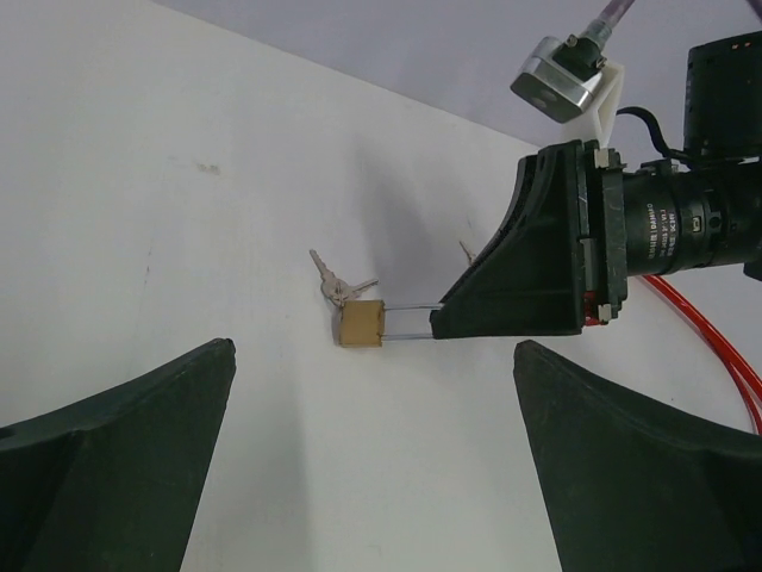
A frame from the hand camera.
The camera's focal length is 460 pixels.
- How far do I need to slide sideways to line up with the padlock located at (361, 324)? In centimetres, please. A rough figure will do.
- left by 1 centimetre
- In the direction the gripper is pointing, how far off is the padlock located at (361, 324)? In centimetres, please. A rough figure will do.
- 9 centimetres
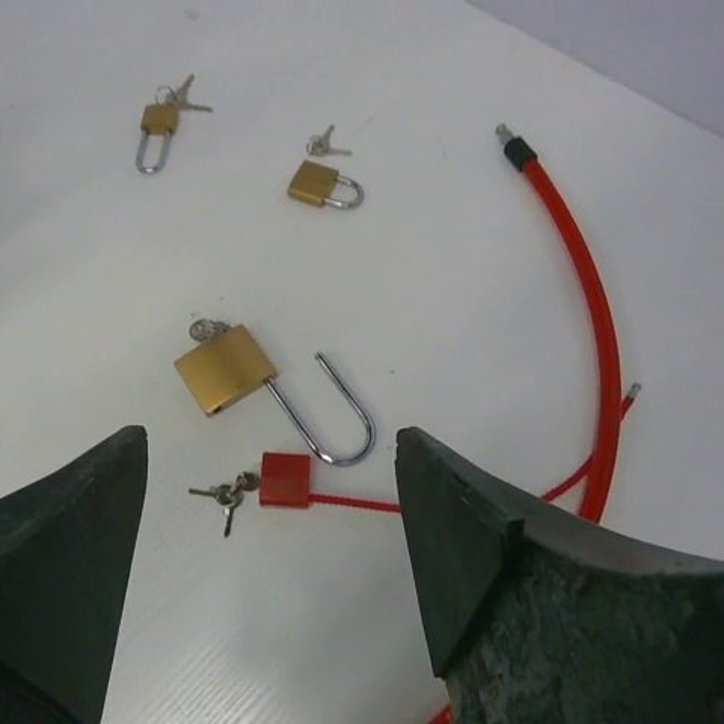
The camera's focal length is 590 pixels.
- How far do I need to slide sideways to line up with the key located at (204, 329)? In centimetres, please. A rough figure will do.
- left by 5 centimetres
- In the direction the gripper is pointing, how far off is the key located at (204, 329)? In centimetres, please. A rough figure will do.
- 21 centimetres
